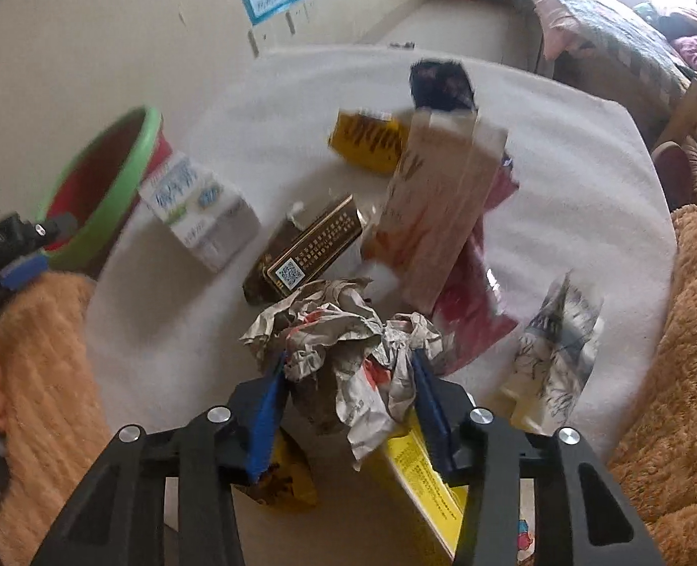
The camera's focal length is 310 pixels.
**Question:** does the camera sit more than 0.08 meters from point x=277, y=447
Answer yes or no.
**Answer:** yes

**Question:** What's the depth to point x=258, y=181? Answer in a sentence.
**Answer:** The camera is 0.240 meters from point x=258, y=181.

**Question:** Range to point x=472, y=407? Tell me briefly.
**Answer:** Estimated at 0.082 meters.

